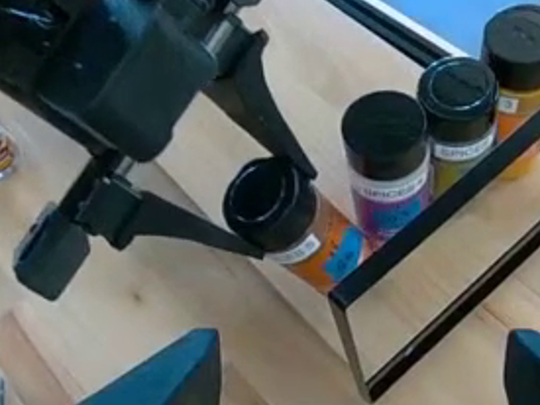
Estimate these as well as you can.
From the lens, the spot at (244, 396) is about 43.1 centimetres away.
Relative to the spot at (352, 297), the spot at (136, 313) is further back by 22.2 centimetres.
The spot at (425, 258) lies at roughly 40.9 centimetres from the camera.
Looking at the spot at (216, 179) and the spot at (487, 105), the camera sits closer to the spot at (487, 105).
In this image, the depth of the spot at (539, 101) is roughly 35.4 centimetres.
